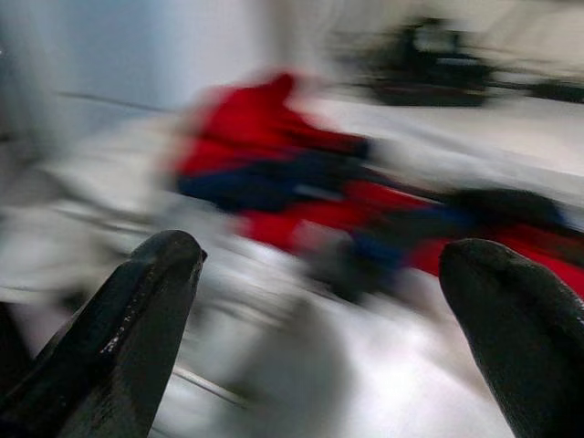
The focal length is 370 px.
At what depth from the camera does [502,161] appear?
1.028ft

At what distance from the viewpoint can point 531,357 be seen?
67 mm

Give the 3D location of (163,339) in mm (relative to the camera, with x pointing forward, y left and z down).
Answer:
(77, 26, 26)

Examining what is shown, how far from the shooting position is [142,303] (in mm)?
66

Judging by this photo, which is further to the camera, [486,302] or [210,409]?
[210,409]

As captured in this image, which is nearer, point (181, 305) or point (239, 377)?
point (181, 305)

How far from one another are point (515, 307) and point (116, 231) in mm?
208

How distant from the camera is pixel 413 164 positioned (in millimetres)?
306

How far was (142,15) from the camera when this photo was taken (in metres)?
0.307

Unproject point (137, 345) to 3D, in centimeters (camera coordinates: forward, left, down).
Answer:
(6.4, 2.7, 2.3)

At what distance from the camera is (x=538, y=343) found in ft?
0.214

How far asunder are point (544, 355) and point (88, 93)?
409 millimetres

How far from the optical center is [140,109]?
347 mm

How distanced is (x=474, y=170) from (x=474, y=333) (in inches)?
9.99

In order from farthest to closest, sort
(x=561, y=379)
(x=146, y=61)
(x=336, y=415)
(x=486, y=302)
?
(x=146, y=61), (x=336, y=415), (x=486, y=302), (x=561, y=379)

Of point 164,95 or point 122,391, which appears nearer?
point 122,391

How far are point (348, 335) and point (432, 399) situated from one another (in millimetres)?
37

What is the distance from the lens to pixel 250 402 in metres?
0.155

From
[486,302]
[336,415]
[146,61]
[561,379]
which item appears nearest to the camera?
[561,379]

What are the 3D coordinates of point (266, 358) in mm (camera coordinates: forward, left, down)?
(162, 10, 63)

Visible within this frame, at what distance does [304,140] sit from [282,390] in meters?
0.169

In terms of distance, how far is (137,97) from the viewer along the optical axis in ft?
1.124

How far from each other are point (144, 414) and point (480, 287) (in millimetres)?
75
